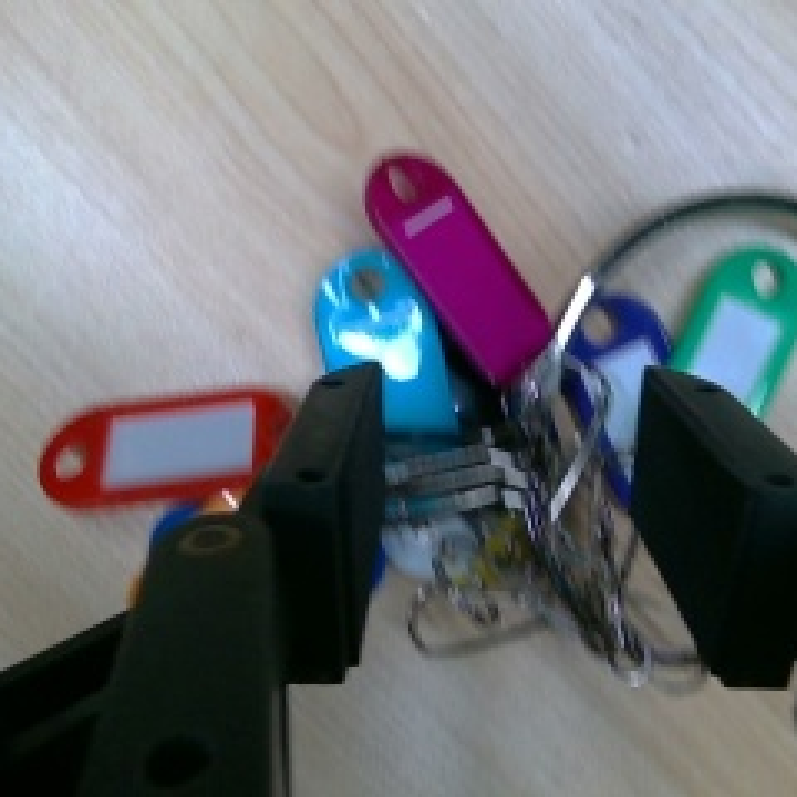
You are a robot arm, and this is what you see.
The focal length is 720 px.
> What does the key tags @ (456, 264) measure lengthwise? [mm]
Estimated 43 mm.
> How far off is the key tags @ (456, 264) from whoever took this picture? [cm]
Close to 13 cm.
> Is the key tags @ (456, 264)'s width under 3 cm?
yes
